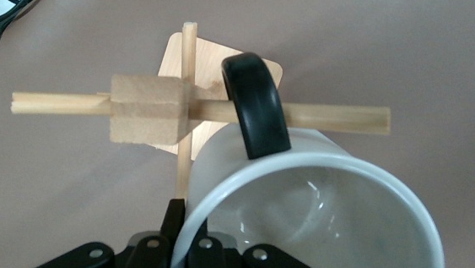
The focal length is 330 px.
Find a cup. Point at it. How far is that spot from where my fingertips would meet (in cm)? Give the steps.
Where the fingertips would meet: pixel (187, 229), depth ~ 16.4 cm
Cup: pixel (310, 199), depth ~ 19.2 cm
Forward = object depth - fingertip depth = 19.2 - 16.4 = 2.8 cm
Right of the fingertips ~ 7.1 cm
Down from the fingertips ~ -0.7 cm
Distance = sqrt(forward**2 + right**2 + down**2) = sqrt(2.8**2 + 7.1**2 + (-0.7)**2) = 7.7 cm
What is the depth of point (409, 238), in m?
0.131
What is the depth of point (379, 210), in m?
0.147
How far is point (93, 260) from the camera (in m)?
0.106
